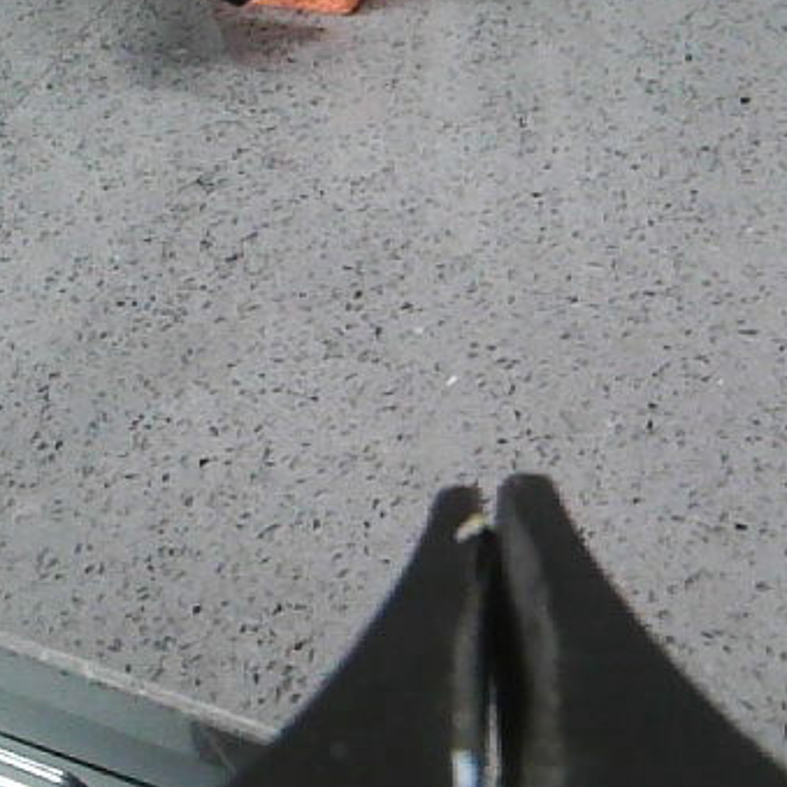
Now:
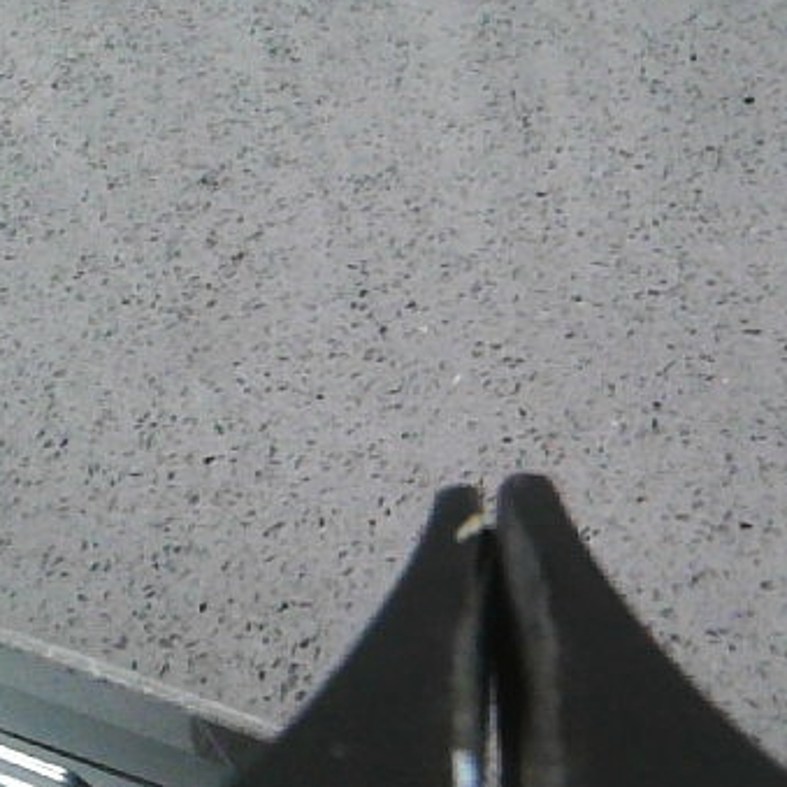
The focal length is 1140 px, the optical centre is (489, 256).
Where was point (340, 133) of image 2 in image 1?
[335, 134]
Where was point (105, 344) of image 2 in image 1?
[100, 346]
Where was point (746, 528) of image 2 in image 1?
[741, 529]
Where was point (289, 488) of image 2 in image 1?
[284, 490]
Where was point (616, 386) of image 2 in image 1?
[611, 387]
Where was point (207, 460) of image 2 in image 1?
[202, 462]
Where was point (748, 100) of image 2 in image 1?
[744, 100]
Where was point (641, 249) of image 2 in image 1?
[637, 250]
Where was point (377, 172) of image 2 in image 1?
[372, 173]
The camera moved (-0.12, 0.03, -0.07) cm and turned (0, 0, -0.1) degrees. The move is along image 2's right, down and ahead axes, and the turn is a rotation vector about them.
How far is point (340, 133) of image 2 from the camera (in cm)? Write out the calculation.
Match in image 1: (335, 134)
Lens distortion: small
Without the rotation = (335, 134) rotated by (0, 0, 0.1) degrees = (335, 134)
Parallax in x = 335 − 340 = -5 px, too small to triangulate
Depth by eye ≈ 36.4 cm
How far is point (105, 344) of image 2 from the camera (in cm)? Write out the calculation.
Match in image 1: (100, 346)
Lens distortion: small
Without the rotation = (100, 346) rotated by (0, 0, 0.1) degrees = (100, 345)
Parallax in x = 100 − 105 = -5 px, too small to triangulate
Depth by eye ≈ 31.6 cm
